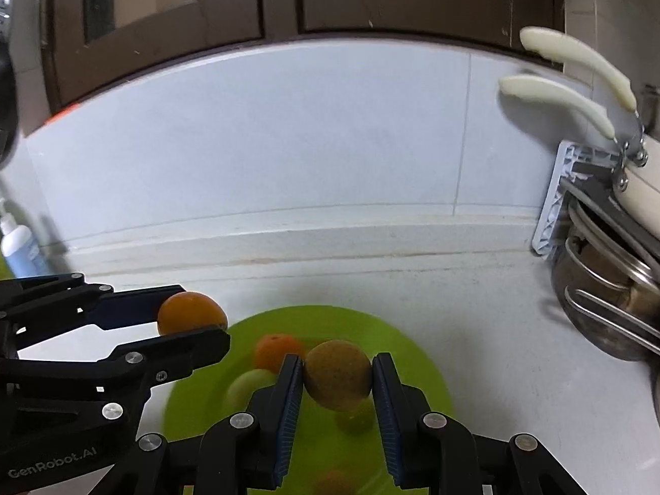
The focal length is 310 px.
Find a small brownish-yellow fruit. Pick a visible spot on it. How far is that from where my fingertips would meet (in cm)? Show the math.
Where the fingertips would meet: pixel (340, 363), depth ~ 12.9 cm
Small brownish-yellow fruit: pixel (336, 376), depth ~ 10.9 cm
Ahead = object depth - fingertip depth = 10.9 - 12.9 = -2.0 cm
Right of the fingertips ~ -0.1 cm
Down from the fingertips ~ -0.1 cm
Straight-line distance = sqrt(ahead**2 + right**2 + down**2) = sqrt((-2.0)**2 + (-0.1)**2 + (-0.1)**2) = 2.0 cm
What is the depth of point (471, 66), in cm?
24.3
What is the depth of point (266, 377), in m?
0.200
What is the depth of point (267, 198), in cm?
34.1
